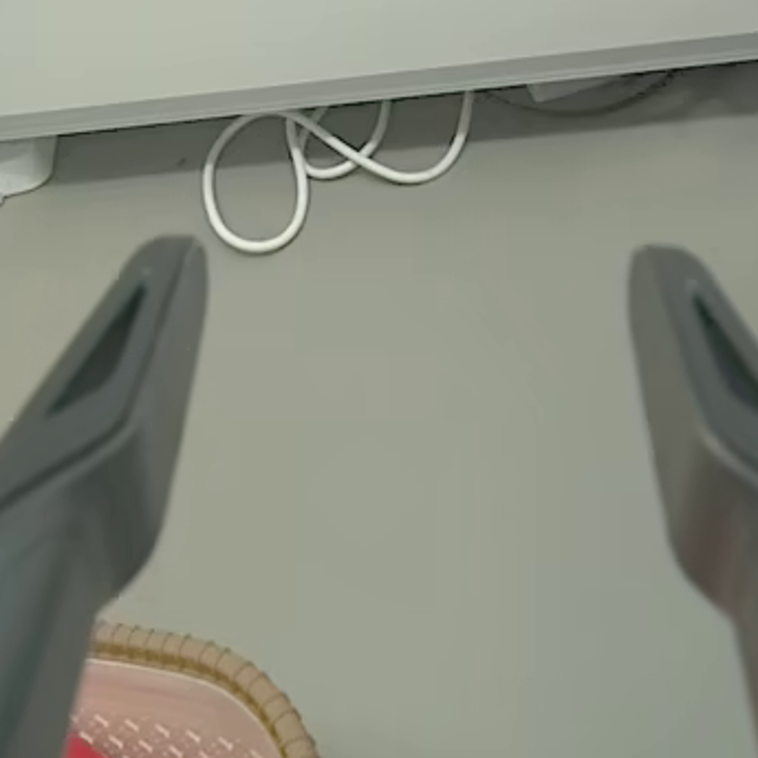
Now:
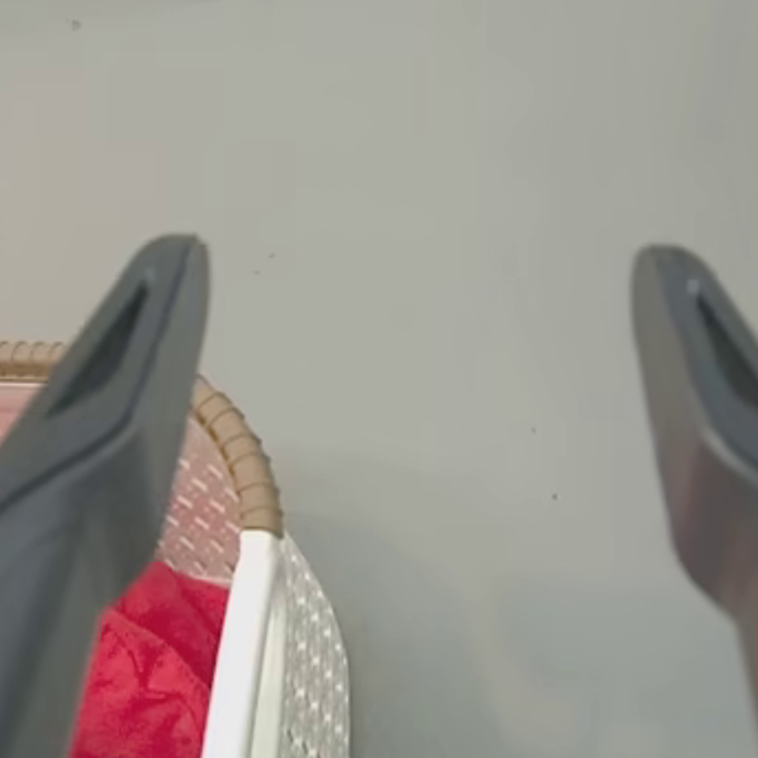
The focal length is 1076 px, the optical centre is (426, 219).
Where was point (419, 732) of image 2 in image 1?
out of view
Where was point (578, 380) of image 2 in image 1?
[581, 679]
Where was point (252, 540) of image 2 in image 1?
out of view
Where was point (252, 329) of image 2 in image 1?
[277, 596]
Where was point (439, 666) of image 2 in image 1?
out of view
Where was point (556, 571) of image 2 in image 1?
out of view
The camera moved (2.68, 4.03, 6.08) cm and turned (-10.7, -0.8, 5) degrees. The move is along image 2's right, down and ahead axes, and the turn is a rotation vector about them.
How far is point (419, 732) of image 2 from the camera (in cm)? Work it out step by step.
Same point in image 1: out of view, so can't triangulate
Depth ~ 38.2 cm
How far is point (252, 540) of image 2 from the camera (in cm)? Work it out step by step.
Same point in image 1: out of view, so can't triangulate
Depth ~ 26.3 cm
